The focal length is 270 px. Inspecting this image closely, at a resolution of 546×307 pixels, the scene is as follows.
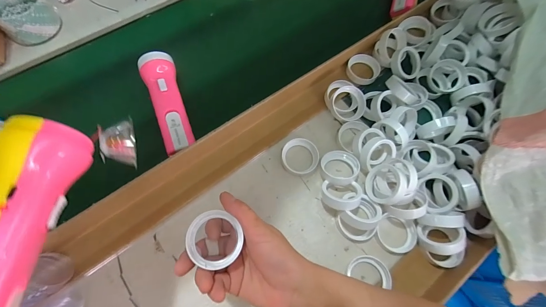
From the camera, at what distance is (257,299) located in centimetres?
25.5

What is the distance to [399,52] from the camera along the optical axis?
45.3cm

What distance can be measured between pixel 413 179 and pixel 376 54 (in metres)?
0.248

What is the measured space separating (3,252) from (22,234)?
0.036 ft

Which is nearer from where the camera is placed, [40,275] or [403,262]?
[40,275]

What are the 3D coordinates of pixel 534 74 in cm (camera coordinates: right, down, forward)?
(34.9, -10.6, 35.7)

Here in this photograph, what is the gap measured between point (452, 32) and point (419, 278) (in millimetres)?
411

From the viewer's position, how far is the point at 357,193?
0.360 metres

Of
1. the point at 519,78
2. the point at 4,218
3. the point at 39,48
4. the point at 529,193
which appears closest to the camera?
the point at 4,218

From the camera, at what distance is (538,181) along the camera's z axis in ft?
1.009

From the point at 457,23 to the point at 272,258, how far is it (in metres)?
0.505

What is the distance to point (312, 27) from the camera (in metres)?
0.536

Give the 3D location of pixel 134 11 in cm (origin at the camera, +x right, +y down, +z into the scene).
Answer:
(-26.0, -26.5, 50.2)

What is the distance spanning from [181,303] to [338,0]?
59.9 cm

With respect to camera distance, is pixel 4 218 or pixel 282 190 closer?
pixel 4 218

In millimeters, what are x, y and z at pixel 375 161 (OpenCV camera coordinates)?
(154, 12, 402)

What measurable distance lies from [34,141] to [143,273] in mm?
231

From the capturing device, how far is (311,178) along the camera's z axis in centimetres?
39.1

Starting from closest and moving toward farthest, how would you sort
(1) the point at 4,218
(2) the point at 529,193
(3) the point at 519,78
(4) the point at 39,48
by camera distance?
(1) the point at 4,218
(2) the point at 529,193
(3) the point at 519,78
(4) the point at 39,48

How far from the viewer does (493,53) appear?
1.444 ft

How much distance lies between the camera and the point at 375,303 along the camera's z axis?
0.816 feet

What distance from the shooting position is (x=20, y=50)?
45.4cm
